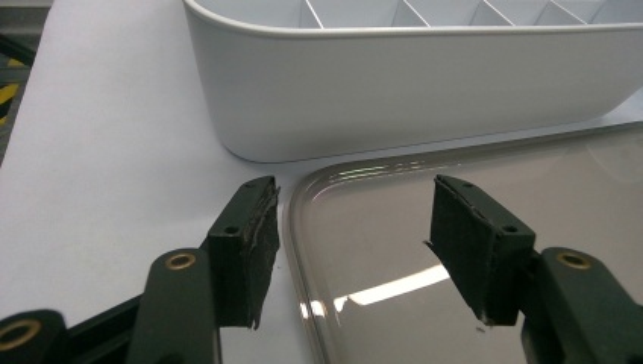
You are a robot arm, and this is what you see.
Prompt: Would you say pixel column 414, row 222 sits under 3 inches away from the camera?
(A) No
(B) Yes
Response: (A)

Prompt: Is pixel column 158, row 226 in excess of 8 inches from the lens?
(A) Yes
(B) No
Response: (B)

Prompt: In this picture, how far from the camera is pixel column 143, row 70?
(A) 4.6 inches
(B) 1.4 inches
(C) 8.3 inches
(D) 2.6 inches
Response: (C)

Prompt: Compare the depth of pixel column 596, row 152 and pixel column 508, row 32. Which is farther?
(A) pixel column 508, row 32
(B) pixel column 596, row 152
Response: (B)

